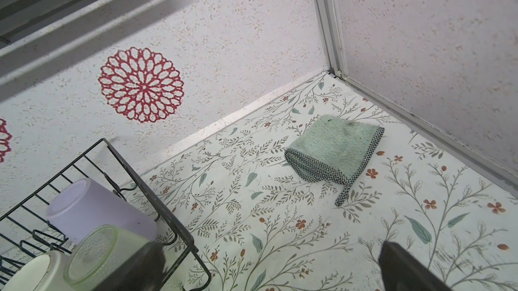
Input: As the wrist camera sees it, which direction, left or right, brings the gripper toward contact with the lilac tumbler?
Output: left
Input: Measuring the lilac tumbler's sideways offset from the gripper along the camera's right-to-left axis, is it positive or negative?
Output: positive
